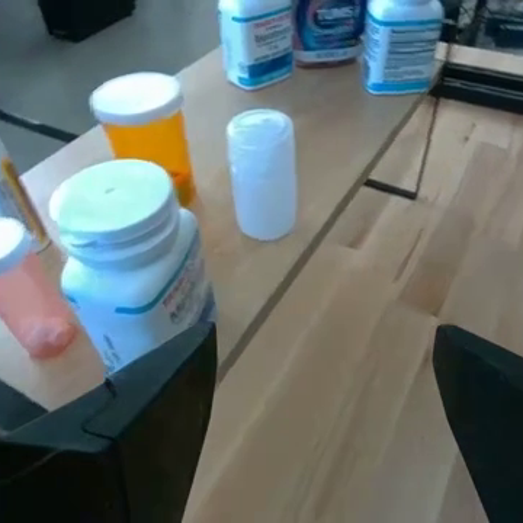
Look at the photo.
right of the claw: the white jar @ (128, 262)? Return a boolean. false
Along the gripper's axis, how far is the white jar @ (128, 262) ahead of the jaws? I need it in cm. 4.4
